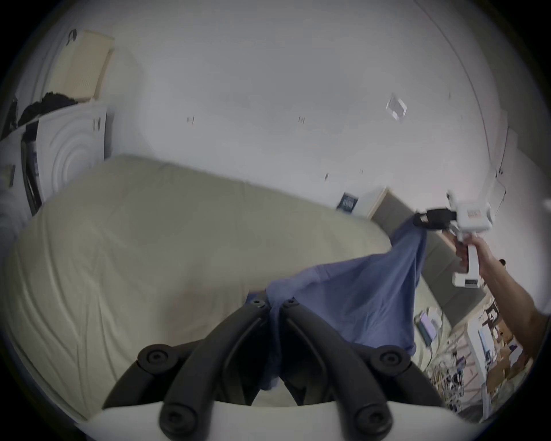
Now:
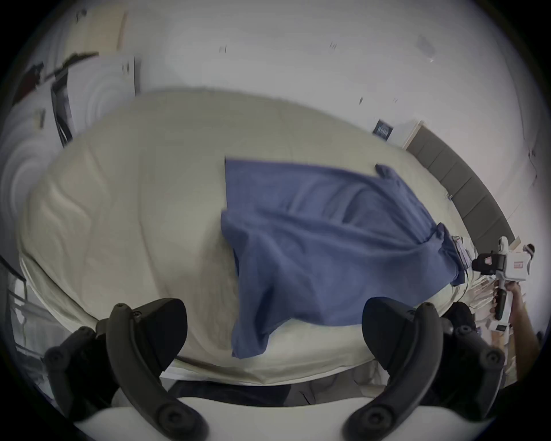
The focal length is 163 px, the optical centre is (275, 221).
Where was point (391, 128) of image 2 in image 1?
[356, 199]
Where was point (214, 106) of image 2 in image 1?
[165, 203]
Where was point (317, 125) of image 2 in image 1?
[275, 221]
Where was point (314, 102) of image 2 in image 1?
[276, 181]
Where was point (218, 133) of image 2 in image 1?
[159, 267]
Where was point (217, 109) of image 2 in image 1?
[167, 211]
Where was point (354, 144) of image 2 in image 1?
[313, 241]
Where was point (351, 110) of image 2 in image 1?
[315, 187]
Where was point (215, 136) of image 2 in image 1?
[156, 272]
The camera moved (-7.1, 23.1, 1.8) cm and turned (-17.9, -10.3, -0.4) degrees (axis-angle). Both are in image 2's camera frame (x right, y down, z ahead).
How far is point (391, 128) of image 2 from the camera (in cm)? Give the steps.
In image 1: (356, 199)
Lens distortion: too large to triangulate
Depth ≈ 93.3 cm
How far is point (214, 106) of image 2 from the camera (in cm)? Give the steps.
In image 1: (165, 203)
Lens distortion: too large to triangulate
Depth ≈ 53.3 cm
